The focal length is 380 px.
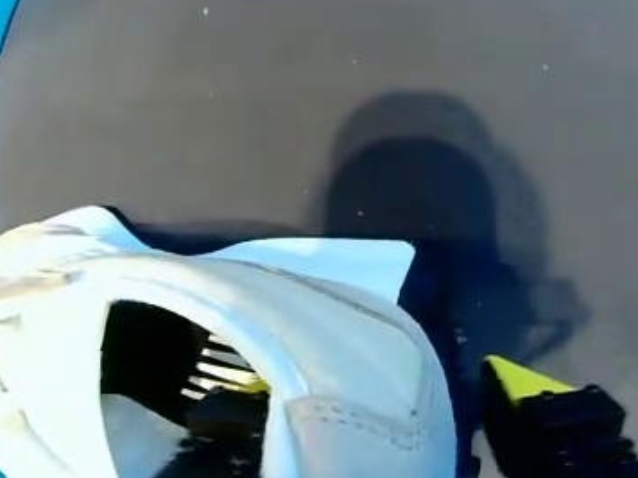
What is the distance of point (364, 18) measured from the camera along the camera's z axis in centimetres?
14.7

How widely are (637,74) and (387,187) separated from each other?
0.135 metres

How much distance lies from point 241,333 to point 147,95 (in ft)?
0.511

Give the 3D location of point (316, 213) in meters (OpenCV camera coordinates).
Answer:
(-0.001, -0.010, 0.155)

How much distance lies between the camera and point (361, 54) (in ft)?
0.487

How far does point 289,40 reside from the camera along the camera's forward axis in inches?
6.11

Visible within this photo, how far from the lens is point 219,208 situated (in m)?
0.165

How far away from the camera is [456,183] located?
0.142 metres

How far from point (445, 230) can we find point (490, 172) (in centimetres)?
3.0

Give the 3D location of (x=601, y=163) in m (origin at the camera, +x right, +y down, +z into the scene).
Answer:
(0.119, -0.032, 0.127)

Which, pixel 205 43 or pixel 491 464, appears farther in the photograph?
pixel 205 43

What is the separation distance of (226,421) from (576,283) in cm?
14.2

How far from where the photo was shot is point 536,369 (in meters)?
0.137

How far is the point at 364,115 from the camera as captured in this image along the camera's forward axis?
0.489 feet

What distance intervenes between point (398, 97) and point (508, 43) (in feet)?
0.184

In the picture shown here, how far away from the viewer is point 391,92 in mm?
146

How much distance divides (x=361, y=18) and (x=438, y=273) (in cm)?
11.6

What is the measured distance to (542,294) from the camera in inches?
5.36

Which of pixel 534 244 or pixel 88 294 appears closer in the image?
pixel 88 294

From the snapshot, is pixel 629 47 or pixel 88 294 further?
pixel 629 47

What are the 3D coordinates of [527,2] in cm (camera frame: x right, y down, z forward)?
(9.0, -11.0, 13.0)
